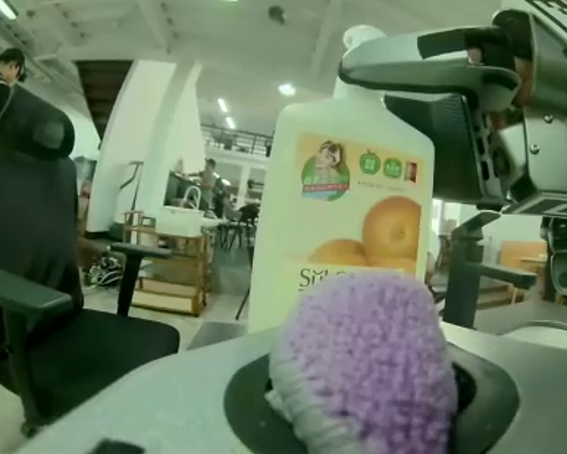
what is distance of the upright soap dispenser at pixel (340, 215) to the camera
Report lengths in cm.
10.3 cm.

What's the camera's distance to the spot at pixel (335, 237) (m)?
0.104 m.

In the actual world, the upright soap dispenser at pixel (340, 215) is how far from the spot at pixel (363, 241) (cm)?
1.7 cm.

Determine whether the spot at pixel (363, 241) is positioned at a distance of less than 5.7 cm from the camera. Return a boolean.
False

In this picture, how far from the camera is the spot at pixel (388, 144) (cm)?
9.8 cm.

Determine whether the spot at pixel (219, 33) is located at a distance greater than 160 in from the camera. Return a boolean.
False

